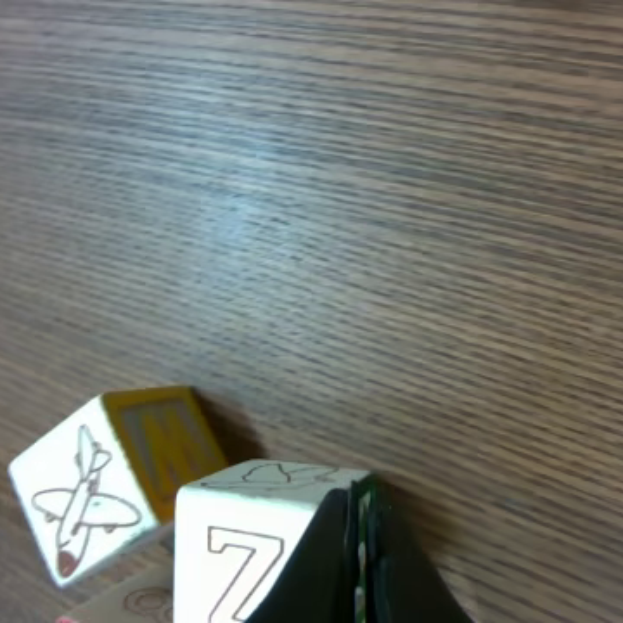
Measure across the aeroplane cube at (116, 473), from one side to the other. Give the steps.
Actual size ≈ 3.0 cm
Opposite edges: (83, 408), (151, 542)
Size in pixels = sqrt((151 - 83)^2 + (542 - 408)^2) = 150 px
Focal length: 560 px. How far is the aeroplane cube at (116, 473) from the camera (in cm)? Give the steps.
Distance from the camera = focal length * actual size / size in pixels = 560 * 3.0 / 150 = 11.2 cm
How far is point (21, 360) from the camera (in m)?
0.160
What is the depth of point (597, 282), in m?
0.109
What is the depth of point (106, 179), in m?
0.152
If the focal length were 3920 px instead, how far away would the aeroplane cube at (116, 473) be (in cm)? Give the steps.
Distance from the camera = focal length * actual size / size in pixels = 3920 * 3.0 / 150 = 78.4 cm
